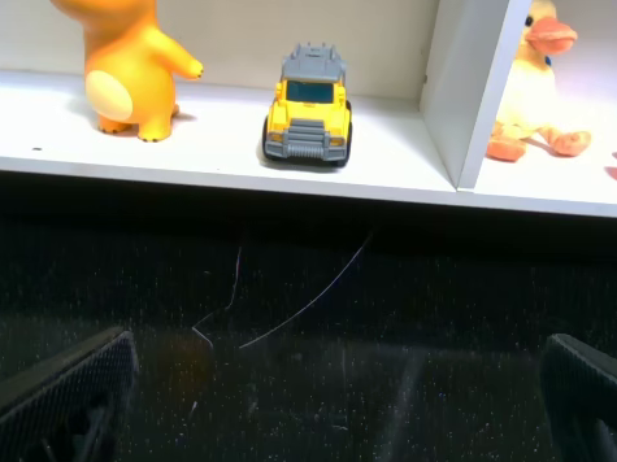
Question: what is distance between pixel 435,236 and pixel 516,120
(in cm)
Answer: 12.6 cm

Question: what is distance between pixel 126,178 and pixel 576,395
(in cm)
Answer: 29.3 cm

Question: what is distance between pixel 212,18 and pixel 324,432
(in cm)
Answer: 38.4 cm

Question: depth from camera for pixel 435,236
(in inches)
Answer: 16.0 in

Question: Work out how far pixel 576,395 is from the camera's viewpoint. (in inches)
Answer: 3.2 in

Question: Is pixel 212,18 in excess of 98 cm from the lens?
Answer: no

